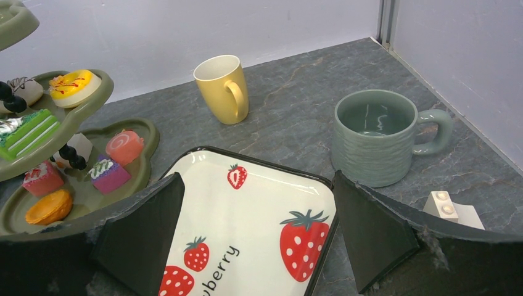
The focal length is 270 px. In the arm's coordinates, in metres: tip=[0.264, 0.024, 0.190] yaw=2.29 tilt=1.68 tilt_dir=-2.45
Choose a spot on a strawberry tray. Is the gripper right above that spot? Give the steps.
Strawberry tray: at (256, 225)
Spot straight below the gripper: (295, 286)
Gap right in the picture: about -0.042 m
Gap up in the picture: about 0.075 m
Picture right, in the arm's axes = (cos(yaw), sin(yaw)) = (cos(2.29), sin(2.29)) = (-0.659, 0.752)
Picture up, in the arm's axes = (-sin(yaw), cos(yaw)) = (-0.752, -0.659)
Move = gap right * picture right + gap up * picture up = -0.042 * (-0.659, 0.752) + 0.075 * (-0.752, -0.659) = (-0.029, -0.081) m
Target = tip + move = (0.264, 0.024) + (-0.029, -0.081) = (0.235, -0.057) m
Distance to move = sqrt((-0.029)^2 + (-0.081)^2) = 0.086 m
Lined up (within 0.02 m)? 0.086 >= 0.02, so no
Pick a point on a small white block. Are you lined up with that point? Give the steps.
Small white block: at (438, 206)
Spot straight below the gripper: (295, 286)
Gap right in the picture: about 0.151 m
Gap up in the picture: about 0.053 m
Picture right, in the arm's axes = (cos(yaw), sin(yaw)) = (cos(2.29), sin(2.29)) = (-0.659, 0.752)
Picture up, in the arm's axes = (-sin(yaw), cos(yaw)) = (-0.752, -0.659)
Move = gap right * picture right + gap up * picture up = 0.151 * (-0.659, 0.752) + 0.053 * (-0.752, -0.659) = (-0.139, 0.079) m
Target = tip + move = (0.264, 0.024) + (-0.139, 0.079) = (0.125, 0.103) m
Distance to move = sqrt((-0.139)^2 + 0.079^2) = 0.160 m
Lined up (within 0.02 m)? 0.160 >= 0.02, so no
